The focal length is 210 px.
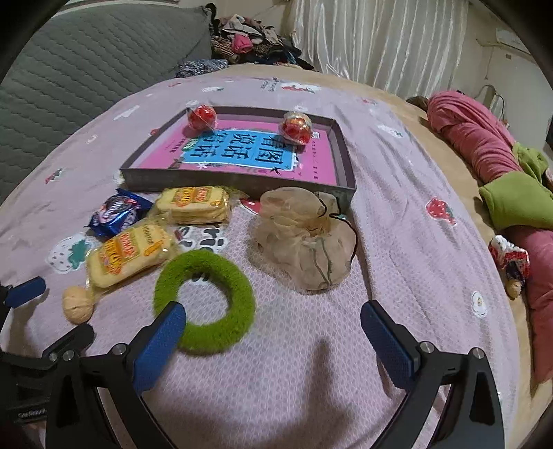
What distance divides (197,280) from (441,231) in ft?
0.973

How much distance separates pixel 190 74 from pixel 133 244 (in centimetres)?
120.2

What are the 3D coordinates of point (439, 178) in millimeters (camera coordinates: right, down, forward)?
(341, -130, 326)

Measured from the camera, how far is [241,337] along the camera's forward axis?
13.0 centimetres

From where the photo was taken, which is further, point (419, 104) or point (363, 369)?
point (419, 104)

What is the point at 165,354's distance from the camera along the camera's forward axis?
3.15 inches

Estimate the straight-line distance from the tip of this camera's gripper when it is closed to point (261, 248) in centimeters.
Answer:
5.2

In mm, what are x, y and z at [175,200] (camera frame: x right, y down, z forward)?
(-100, -41, 197)

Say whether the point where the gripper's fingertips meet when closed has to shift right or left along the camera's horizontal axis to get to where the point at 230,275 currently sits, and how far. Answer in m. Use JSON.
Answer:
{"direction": "left", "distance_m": 0.033}

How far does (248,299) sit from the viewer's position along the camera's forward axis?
137 mm

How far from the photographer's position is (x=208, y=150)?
0.293 m

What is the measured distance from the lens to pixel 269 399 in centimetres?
10.8

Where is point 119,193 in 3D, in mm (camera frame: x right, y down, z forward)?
(-193, -59, 207)

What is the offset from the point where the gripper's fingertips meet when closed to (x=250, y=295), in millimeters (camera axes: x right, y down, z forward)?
(-18, 0, 11)

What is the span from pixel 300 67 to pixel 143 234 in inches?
78.28

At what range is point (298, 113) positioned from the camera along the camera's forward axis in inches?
11.63

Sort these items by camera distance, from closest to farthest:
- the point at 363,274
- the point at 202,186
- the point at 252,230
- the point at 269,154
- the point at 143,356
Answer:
the point at 143,356 < the point at 363,274 < the point at 252,230 < the point at 202,186 < the point at 269,154

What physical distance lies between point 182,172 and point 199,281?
132 millimetres

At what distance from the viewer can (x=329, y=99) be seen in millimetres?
516

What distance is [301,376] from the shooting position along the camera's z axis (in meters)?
0.120

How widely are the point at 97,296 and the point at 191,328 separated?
11.0 centimetres

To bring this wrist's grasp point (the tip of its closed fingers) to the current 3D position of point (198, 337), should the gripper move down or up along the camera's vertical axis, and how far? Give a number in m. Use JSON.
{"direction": "down", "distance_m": 0.022}

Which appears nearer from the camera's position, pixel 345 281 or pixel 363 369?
pixel 363 369

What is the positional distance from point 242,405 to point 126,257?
142 mm

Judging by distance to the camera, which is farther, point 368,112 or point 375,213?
point 368,112

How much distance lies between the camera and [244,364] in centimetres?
12.2

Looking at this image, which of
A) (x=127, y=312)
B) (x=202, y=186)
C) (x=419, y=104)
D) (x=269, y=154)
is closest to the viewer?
(x=127, y=312)
